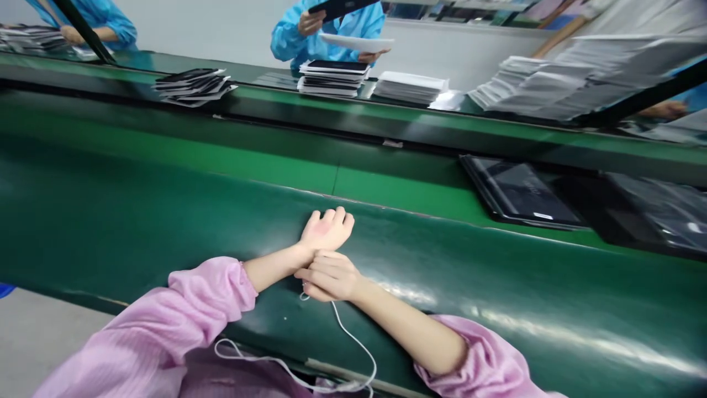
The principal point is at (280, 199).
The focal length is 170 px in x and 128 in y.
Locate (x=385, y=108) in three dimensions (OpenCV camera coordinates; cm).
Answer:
(42.4, -48.9, 70.7)

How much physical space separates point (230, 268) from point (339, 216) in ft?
0.686

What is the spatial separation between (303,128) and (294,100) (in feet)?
1.001

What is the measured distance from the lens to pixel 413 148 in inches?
21.07

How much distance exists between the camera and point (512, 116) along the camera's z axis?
0.671 meters

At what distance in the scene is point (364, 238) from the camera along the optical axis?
0.338 meters

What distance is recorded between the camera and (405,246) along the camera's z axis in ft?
1.089

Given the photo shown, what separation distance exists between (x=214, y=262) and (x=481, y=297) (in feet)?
1.415

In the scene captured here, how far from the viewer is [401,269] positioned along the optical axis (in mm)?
307

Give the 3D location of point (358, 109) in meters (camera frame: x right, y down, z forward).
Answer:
(0.319, -0.497, 0.723)

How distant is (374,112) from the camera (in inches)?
28.21

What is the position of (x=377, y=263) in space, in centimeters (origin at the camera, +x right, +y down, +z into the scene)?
(17.3, 15.3, 31.3)

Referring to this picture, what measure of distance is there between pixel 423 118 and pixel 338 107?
1.141 ft

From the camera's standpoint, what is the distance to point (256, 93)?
0.748 m

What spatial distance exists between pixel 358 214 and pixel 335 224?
0.299ft

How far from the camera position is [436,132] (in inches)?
28.17

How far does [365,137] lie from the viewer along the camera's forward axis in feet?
1.809
